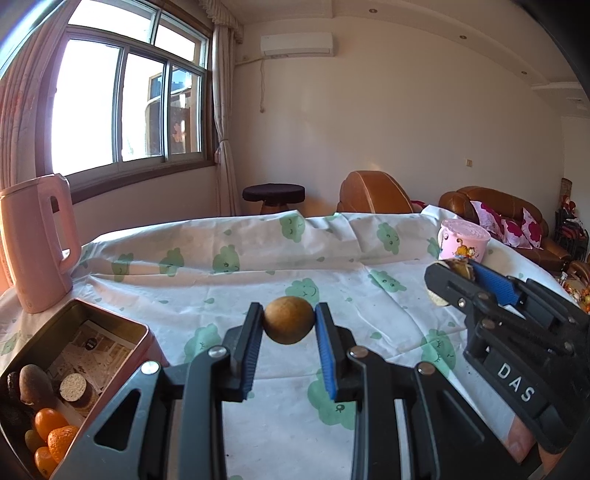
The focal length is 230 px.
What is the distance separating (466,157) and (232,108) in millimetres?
2801

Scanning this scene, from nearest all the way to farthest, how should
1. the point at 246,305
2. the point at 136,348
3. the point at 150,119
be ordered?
the point at 136,348
the point at 246,305
the point at 150,119

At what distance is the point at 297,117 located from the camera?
2.101m

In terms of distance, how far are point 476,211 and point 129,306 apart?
2544 mm

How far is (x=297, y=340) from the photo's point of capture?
0.108 meters

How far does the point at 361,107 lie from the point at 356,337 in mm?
2465

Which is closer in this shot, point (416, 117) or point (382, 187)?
point (382, 187)

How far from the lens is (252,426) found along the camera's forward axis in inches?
5.10

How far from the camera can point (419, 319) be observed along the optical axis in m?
0.226

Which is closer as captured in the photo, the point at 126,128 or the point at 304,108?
the point at 126,128

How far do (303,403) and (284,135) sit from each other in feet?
8.101

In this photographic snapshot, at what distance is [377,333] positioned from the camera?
220mm

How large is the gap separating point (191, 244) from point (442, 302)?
347mm

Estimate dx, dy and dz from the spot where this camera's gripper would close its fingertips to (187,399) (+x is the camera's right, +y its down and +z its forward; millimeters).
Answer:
(-30, 9, -79)

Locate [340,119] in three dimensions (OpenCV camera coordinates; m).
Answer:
(0.546, -1.405, 2.033)

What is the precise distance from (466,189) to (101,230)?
10.788 feet

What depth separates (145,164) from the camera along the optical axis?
49.79 inches

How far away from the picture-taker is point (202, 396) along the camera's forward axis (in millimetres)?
54

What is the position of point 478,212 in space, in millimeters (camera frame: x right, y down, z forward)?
(1860, -394, 1603)

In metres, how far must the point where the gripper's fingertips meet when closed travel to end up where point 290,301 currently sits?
0.021

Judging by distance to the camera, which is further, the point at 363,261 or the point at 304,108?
the point at 304,108

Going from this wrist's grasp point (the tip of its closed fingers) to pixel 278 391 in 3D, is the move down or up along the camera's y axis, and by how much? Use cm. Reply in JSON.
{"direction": "down", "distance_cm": 7.9}

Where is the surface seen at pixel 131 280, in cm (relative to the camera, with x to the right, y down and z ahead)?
(-24.5, 4.3, 28.9)

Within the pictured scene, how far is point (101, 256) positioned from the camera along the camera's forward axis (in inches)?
11.88

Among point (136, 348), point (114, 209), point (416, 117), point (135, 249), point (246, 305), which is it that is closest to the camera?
point (136, 348)

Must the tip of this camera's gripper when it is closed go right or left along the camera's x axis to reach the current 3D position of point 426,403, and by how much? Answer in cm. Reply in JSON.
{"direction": "right", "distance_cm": 4.2}

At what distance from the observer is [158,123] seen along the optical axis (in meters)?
1.333
